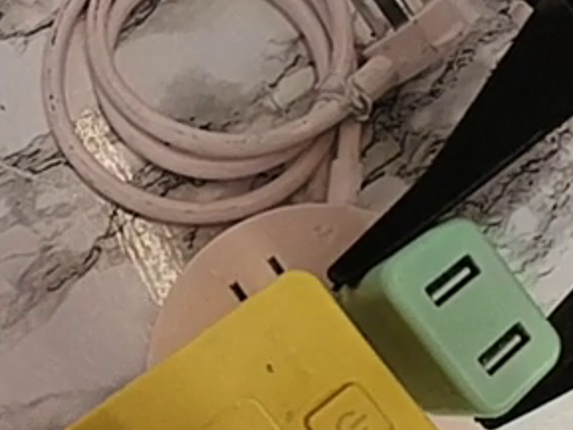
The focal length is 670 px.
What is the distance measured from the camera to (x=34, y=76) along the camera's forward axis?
8.41 inches

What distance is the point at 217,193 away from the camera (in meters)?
0.216

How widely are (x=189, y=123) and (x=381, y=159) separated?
0.067 metres

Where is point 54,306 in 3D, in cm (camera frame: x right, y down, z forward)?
(-7.2, 2.8, 19.8)

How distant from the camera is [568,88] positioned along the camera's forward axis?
11.8 cm

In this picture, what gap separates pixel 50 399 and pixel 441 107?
0.168 m

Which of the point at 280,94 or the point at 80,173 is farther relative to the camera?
the point at 280,94

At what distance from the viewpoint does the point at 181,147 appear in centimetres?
20.9

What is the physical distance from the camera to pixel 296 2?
23.4 cm

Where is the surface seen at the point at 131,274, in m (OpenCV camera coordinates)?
(-0.048, 0.019, 0.205)

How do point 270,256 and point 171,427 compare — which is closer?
point 171,427

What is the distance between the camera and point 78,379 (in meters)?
0.194

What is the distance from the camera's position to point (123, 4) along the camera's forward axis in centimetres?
21.9

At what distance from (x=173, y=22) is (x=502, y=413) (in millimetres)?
169

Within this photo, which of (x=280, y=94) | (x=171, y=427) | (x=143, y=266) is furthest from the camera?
(x=280, y=94)

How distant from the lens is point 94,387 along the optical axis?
19.5cm

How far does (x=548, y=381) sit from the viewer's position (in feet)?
0.439

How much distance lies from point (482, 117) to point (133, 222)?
0.123 metres

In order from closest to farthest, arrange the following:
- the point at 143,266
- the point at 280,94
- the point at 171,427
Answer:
1. the point at 171,427
2. the point at 143,266
3. the point at 280,94

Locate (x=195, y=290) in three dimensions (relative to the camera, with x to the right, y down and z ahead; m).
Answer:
(-0.025, 0.020, 0.180)

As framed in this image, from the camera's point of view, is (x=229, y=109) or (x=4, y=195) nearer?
(x=4, y=195)

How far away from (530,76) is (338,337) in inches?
2.43

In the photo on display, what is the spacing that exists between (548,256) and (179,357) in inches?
6.45
